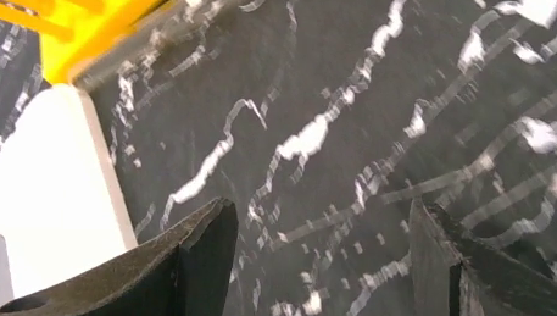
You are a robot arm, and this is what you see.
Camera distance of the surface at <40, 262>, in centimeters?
It's 33.3 cm away.
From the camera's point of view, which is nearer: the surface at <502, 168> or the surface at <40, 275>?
The surface at <502, 168>, by the look of it.
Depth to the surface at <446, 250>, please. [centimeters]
It's 9.7 cm away.
